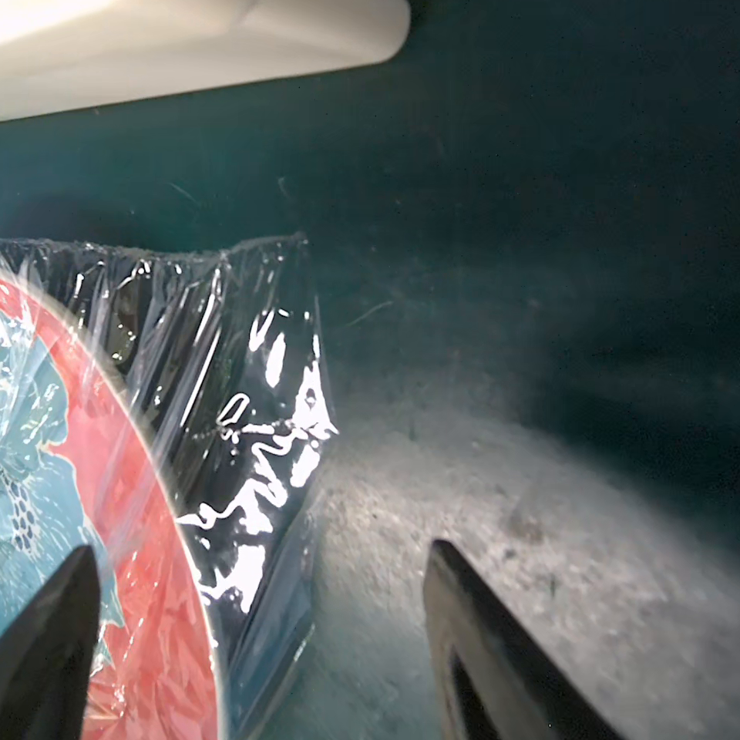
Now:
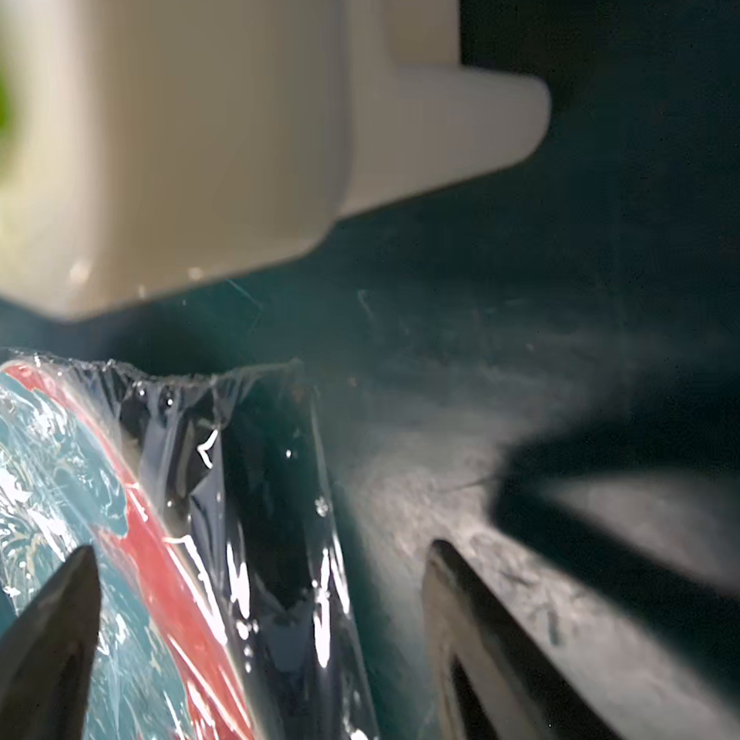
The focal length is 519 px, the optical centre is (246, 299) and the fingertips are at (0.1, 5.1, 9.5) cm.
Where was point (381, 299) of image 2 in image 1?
[294, 182]
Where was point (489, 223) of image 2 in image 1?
[370, 111]
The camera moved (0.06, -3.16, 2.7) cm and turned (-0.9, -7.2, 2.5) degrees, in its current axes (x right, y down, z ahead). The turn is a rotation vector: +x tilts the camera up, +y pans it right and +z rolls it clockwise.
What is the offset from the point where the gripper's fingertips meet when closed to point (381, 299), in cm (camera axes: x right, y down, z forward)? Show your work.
Same point in image 1: (294, 182)
Lens distortion: small
Corrected for the turn = (294, 182) rotated by (0.9, 7.2, -2.5) degrees = (356, 168)
Parallax in y = 168 - 299 = -131 px
Pixels from centre = 168 - 299 = -131 px
Depth = (focal length * move down - pixels from centre * move ahead) / parallax = (519 * (-3.16) - (-131) * 2.7) / (-131) = (-1640.04 - (-353.7)) / (-131) = -1286.34 / (-131) = 9.8 cm
Right of the camera = (x - centre x) * depth / focal length = (381 - 246) * 9.8 / 519 = 2.5 cm
Down from the camera = (y - centre y) * depth / focal length = (299 - 299) * 9.8 / 519 = 0.0 cm
From the fingertips = (right, down, depth) - fingertips = (2.5, 0.0, 9.8) - (0.1, 5.1, 9.5) = (2.4, -5.1, 0.3) cm
If I closed now, would that point be between the fingertips? no
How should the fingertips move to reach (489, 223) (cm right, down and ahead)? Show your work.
Same point in image 1: (370, 111)
Lens distortion: small, but non-square pixels can throw off triangulation
Depth by eye: about 8.8 cm
Right of the camera = (x - centre x) * depth / focal length = (489 - 246) * 8.8 / 519 = 4.1 cm
Down from the camera = (y - centre y) * depth / focal length = (223 - 299) * 8.8 / 519 = -1.3 cm
From the fingertips = (right, down, depth) - fingertips = (4.1, -1.3, 8.8) - (0.1, 5.1, 9.5) = (4.0, -6.4, -0.7) cm
If I closed now, would that point be between the fingertips? no
